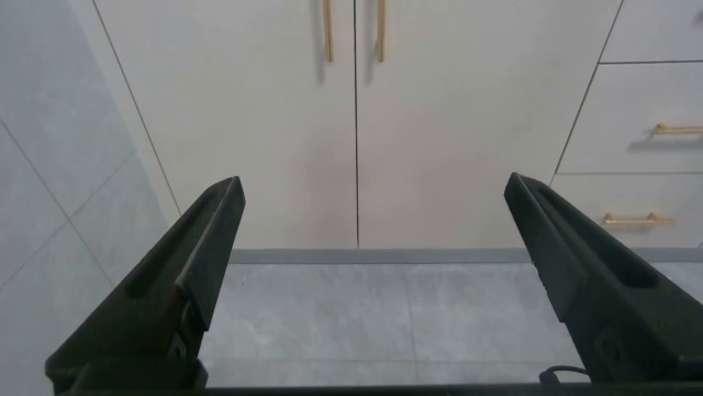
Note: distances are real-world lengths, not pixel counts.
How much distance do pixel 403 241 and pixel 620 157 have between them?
0.47 m

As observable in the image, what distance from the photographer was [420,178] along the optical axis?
2.430ft

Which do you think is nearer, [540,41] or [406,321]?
[540,41]

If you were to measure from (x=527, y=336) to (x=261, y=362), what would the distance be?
599 millimetres

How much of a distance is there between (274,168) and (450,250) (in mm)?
468

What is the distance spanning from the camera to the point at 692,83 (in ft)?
1.99

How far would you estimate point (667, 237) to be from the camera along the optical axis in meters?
0.83

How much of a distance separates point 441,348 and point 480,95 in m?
0.54

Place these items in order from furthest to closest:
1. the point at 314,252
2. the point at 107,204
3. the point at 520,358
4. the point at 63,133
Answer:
the point at 314,252 > the point at 520,358 > the point at 107,204 > the point at 63,133

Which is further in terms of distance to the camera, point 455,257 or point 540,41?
point 455,257

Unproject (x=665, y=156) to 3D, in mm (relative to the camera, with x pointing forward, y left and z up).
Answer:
(696, -627, 93)

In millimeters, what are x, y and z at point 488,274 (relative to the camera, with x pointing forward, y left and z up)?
(940, -367, -187)

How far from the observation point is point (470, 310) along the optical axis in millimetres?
858

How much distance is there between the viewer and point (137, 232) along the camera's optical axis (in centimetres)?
71.5

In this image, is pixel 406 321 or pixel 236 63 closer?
pixel 236 63

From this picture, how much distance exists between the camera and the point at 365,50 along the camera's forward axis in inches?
22.75

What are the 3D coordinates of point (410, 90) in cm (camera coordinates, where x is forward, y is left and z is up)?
(62.0, -10.6, 19.6)

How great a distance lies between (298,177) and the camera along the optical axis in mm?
745

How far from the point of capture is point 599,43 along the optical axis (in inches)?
22.09

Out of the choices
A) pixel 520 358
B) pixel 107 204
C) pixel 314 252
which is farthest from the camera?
pixel 314 252

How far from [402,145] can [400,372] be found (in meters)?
0.47

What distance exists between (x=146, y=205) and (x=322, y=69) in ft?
1.52

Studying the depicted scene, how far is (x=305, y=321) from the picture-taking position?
850 millimetres
